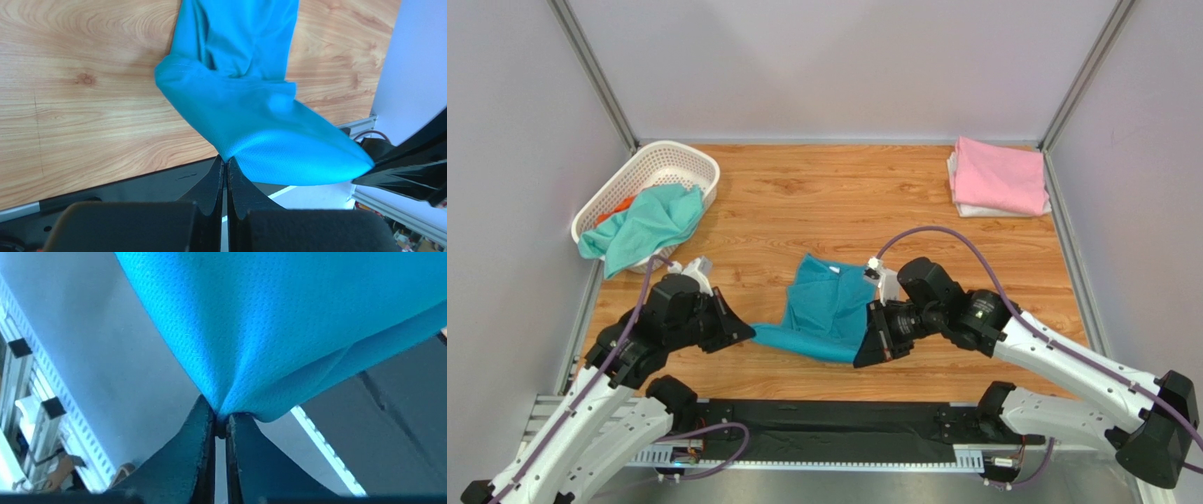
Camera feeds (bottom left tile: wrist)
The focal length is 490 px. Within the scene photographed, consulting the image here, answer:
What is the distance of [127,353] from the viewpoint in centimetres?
52.7

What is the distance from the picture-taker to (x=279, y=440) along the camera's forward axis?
0.386 meters

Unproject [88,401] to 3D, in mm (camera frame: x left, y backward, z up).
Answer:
(177, -653, -30)

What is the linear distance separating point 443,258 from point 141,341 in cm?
37.8

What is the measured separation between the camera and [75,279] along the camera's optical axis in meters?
0.563

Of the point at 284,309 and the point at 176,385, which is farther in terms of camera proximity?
the point at 176,385

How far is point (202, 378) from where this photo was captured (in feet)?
0.415

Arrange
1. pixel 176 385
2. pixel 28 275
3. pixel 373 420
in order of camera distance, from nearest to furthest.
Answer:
pixel 373 420 → pixel 176 385 → pixel 28 275

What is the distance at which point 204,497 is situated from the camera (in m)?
0.070

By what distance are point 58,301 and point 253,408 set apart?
548 mm

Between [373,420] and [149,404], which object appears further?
[149,404]

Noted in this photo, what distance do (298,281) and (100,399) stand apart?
0.520 m

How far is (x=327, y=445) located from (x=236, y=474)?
28.0cm

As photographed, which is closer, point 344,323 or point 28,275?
point 344,323

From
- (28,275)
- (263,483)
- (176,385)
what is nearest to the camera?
(263,483)

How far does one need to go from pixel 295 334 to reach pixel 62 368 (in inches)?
24.01

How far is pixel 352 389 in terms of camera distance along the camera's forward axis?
31.8cm

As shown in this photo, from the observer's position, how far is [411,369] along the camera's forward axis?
0.283 m

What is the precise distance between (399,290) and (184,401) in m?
0.347

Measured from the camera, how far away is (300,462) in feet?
1.237

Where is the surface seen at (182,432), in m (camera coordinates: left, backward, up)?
(0.008, -0.101, -0.011)

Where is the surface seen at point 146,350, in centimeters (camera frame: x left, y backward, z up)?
(7.7, -49.4, 2.8)

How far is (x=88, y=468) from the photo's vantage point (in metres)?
0.729
